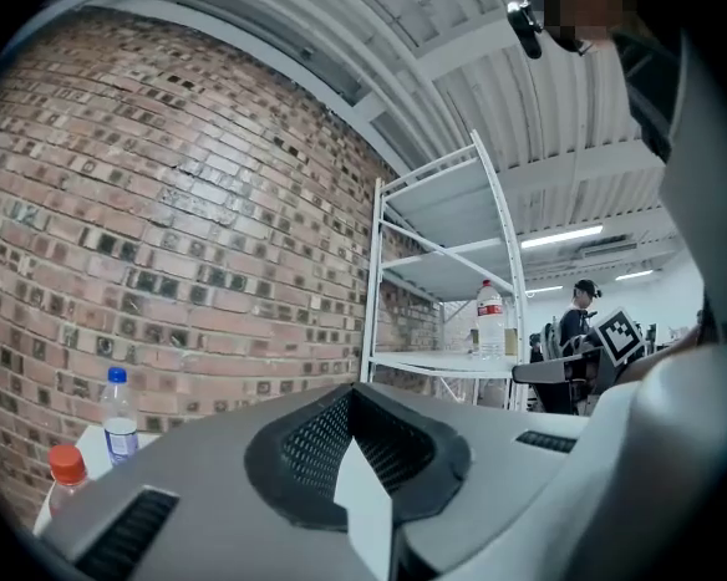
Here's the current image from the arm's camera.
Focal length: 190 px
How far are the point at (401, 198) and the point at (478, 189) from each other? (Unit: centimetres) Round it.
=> Roughly 43 cm in a straight line.
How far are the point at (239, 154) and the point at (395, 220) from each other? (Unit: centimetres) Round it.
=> Roughly 95 cm in a straight line.
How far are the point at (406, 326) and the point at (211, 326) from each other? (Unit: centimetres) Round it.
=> Roughly 104 cm in a straight line.
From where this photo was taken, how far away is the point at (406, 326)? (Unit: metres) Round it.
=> The camera is 1.19 m from the point at (406, 326).
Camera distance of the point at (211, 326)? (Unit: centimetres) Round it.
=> Its depth is about 43 cm.
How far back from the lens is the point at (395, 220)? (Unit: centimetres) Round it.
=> The depth is 120 cm.
